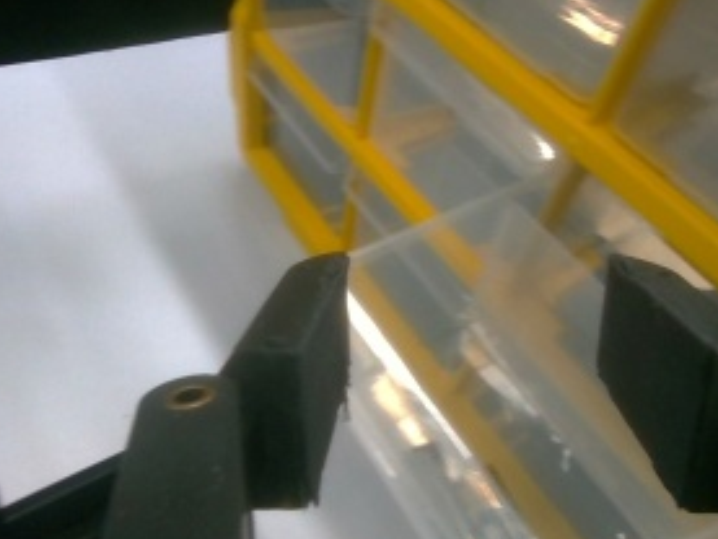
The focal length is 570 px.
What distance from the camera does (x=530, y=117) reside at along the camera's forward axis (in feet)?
0.639

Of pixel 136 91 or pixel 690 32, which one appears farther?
pixel 136 91

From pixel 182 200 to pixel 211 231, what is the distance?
1.46 inches

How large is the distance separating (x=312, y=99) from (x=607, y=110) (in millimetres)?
198

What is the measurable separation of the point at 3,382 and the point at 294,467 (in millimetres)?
319

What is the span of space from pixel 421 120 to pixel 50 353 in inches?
9.75

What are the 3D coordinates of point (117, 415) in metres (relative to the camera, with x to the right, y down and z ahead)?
(-0.129, 0.079, 0.322)

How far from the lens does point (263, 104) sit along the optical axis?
0.411m

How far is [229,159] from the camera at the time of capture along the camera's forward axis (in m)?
0.459

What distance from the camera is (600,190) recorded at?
0.623 ft

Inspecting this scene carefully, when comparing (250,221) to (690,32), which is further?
(250,221)

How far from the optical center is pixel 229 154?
0.462m

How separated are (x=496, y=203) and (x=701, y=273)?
0.066 m

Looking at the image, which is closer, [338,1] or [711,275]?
[711,275]

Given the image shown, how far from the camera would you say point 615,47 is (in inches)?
6.50

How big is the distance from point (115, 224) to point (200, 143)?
0.330 feet

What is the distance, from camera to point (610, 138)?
174mm

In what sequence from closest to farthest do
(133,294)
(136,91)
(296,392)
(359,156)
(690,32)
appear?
(296,392) < (690,32) < (359,156) < (133,294) < (136,91)

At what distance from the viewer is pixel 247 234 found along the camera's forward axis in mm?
413

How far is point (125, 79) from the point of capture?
0.504m

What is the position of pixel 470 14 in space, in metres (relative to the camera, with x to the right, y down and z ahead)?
(0.043, -0.099, 0.211)

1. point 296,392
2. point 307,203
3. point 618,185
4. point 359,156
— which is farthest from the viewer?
point 307,203

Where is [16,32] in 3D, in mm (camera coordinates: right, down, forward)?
(-287, -201, 505)
